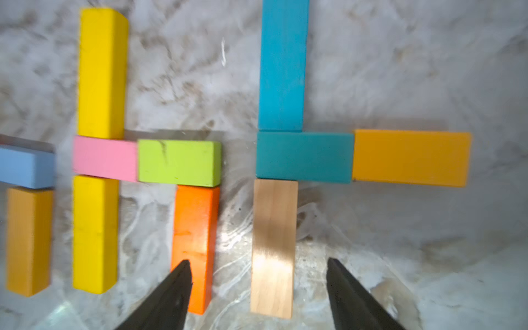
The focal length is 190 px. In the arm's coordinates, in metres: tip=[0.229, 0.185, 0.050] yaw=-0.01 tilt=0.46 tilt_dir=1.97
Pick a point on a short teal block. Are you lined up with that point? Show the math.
Short teal block: pixel (303, 157)
Going straight down, the gripper lands at: (270, 241)
Gap right in the picture ≈ 0.021 m
Gap up in the picture ≈ 0.054 m
Picture right, in the arm's axes = (cos(yaw), sin(yaw)) = (cos(-0.01), sin(-0.01)) = (1.000, -0.010)
Picture up, in the arm's axes = (-sin(yaw), cos(yaw)) = (0.010, 1.000)
Move = gap right × picture right + gap up × picture up = 0.021 × (1.000, -0.010) + 0.054 × (0.010, 1.000) = (0.022, 0.054) m
Target = tip + move = (0.229, 0.185) + (0.022, 0.054) = (0.251, 0.239) m
Length of the move = √(0.022² + 0.054²) = 0.058 m
Lined up (within 0.02 m)? 0.058 ≥ 0.02, so no
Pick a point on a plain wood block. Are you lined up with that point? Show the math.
Plain wood block: pixel (272, 228)
Going straight down, the gripper lands at: (270, 241)
Gap right in the picture ≈ 0.002 m
Gap up in the picture ≈ 0.009 m
Picture right, in the arm's axes = (cos(yaw), sin(yaw)) = (cos(-0.01), sin(-0.01)) = (1.000, -0.010)
Picture up, in the arm's axes = (-sin(yaw), cos(yaw)) = (0.010, 1.000)
Move = gap right × picture right + gap up × picture up = 0.002 × (1.000, -0.010) + 0.009 × (0.010, 1.000) = (0.002, 0.009) m
Target = tip + move = (0.229, 0.185) + (0.002, 0.009) = (0.231, 0.194) m
Length of the move = √(0.002² + 0.009²) = 0.009 m
Lined up (within 0.02 m)? 0.009 < 0.02, so yes
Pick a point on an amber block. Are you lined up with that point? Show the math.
Amber block: pixel (411, 158)
Going straight down, the gripper lands at: (270, 241)
Gap right in the picture ≈ 0.082 m
Gap up in the picture ≈ 0.053 m
Picture right, in the arm's axes = (cos(yaw), sin(yaw)) = (cos(-0.01), sin(-0.01)) = (1.000, -0.010)
Picture up, in the arm's axes = (-sin(yaw), cos(yaw)) = (0.010, 1.000)
Move = gap right × picture right + gap up × picture up = 0.082 × (1.000, -0.010) + 0.053 × (0.010, 1.000) = (0.083, 0.052) m
Target = tip + move = (0.229, 0.185) + (0.083, 0.052) = (0.312, 0.237) m
Length of the move = √(0.083² + 0.052²) = 0.098 m
Lined up (within 0.02 m)? 0.098 ≥ 0.02, so no
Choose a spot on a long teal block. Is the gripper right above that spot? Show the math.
Long teal block: pixel (283, 65)
Going straight down, the gripper lands at: (270, 241)
Gap right in the picture ≈ 0.008 m
Gap up in the picture ≈ 0.107 m
Picture right, in the arm's axes = (cos(yaw), sin(yaw)) = (cos(-0.01), sin(-0.01)) = (1.000, -0.010)
Picture up, in the arm's axes = (-sin(yaw), cos(yaw)) = (0.010, 1.000)
Move = gap right × picture right + gap up × picture up = 0.008 × (1.000, -0.010) + 0.107 × (0.010, 1.000) = (0.009, 0.107) m
Target = tip + move = (0.229, 0.185) + (0.009, 0.107) = (0.238, 0.292) m
Length of the move = √(0.009² + 0.107²) = 0.107 m
Lined up (within 0.02 m)? 0.107 ≥ 0.02, so no
